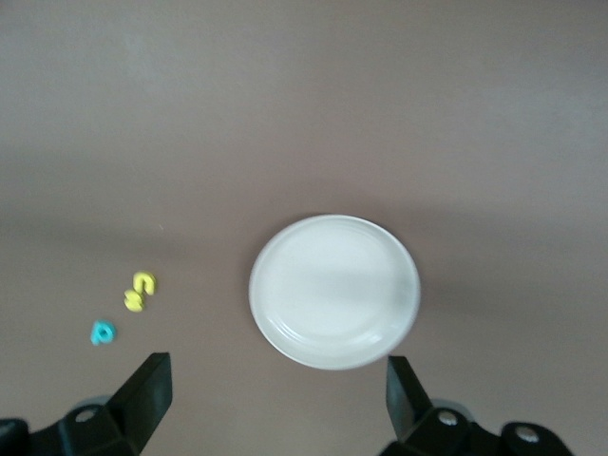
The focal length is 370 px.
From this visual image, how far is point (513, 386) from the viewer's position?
0.487 meters

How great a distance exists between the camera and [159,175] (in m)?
0.426

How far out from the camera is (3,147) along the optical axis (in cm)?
42.2

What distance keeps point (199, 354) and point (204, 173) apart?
0.242 m

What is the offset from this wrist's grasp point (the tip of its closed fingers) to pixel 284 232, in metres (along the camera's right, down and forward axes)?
(-0.014, -0.057, 0.252)

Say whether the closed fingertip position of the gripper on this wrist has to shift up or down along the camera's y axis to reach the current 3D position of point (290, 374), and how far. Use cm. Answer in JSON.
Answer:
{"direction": "down", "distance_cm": 13.6}

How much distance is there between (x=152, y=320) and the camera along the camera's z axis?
47.7cm

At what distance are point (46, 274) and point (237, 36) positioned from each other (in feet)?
1.228

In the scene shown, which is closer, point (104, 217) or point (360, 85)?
point (360, 85)

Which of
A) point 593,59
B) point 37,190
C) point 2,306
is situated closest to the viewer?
point 593,59

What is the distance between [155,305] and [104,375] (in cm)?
13.7

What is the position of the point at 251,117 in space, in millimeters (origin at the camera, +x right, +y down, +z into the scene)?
(-61, -124, 407)

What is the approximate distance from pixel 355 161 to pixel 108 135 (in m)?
0.282

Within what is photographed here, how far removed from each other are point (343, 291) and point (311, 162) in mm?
161

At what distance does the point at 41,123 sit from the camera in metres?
0.414

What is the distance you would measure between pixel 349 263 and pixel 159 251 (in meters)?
0.233

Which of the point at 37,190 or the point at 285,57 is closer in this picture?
the point at 285,57

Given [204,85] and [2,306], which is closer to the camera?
[204,85]

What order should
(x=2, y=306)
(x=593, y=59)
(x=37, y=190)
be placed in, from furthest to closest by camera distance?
(x=2, y=306), (x=37, y=190), (x=593, y=59)

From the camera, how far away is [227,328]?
477 millimetres

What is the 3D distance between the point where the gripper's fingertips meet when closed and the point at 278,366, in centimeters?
35.0

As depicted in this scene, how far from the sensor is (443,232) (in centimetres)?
43.5

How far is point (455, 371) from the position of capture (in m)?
0.484

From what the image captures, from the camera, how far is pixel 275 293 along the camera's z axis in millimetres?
455

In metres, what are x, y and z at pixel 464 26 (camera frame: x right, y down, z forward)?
(0.163, -0.211, 0.377)

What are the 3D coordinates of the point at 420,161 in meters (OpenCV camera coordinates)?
(0.129, -0.077, 0.414)

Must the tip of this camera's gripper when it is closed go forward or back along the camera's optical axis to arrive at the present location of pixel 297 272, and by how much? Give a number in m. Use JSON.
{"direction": "forward", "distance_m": 0.285}
